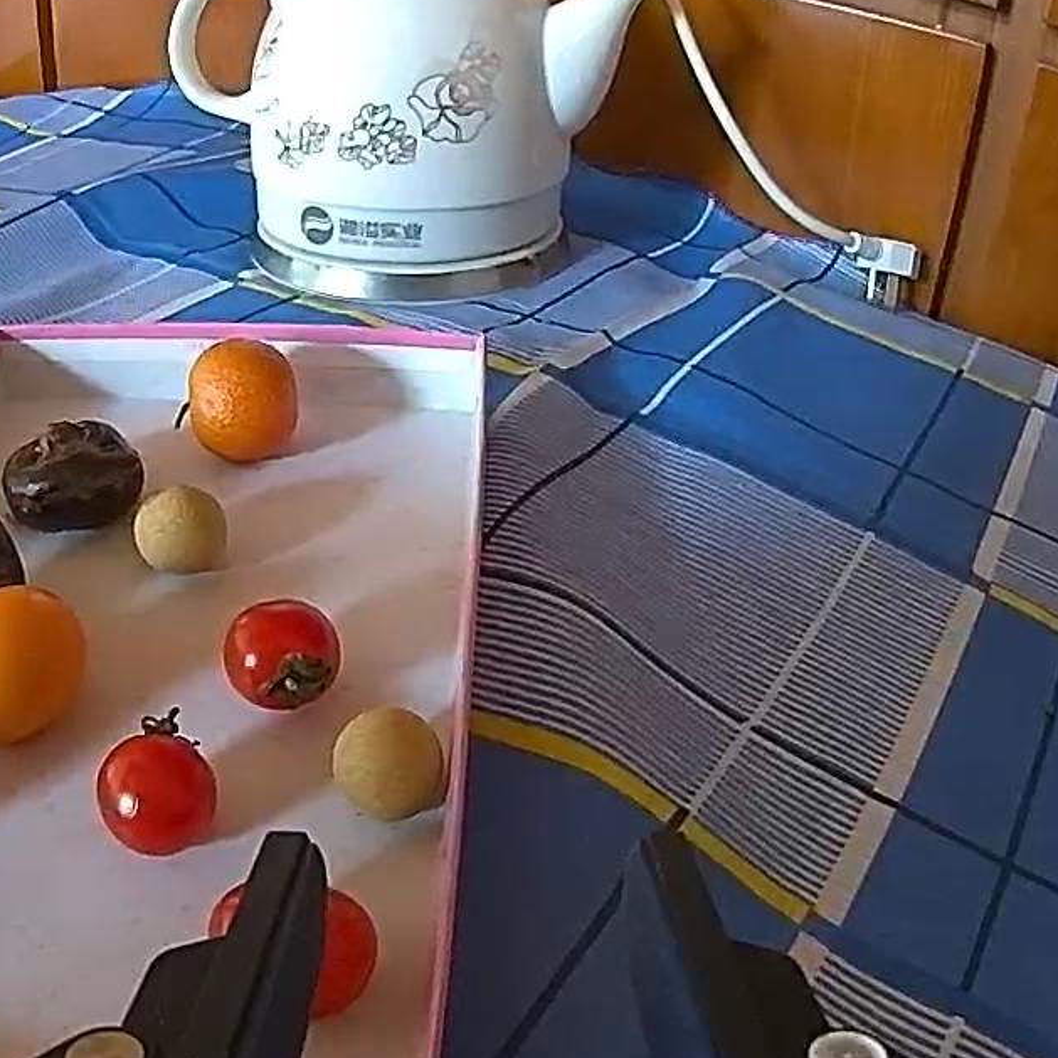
<question>Would the robot find the oval red tomato @ (285, 651) too wide for its fingers, which open to 1.1 centimeters?</question>
<answer>yes</answer>
<question>Does the oval red tomato @ (285, 651) need to be pushed right or left to be horizontally centred in the photo?</question>
<answer>right</answer>
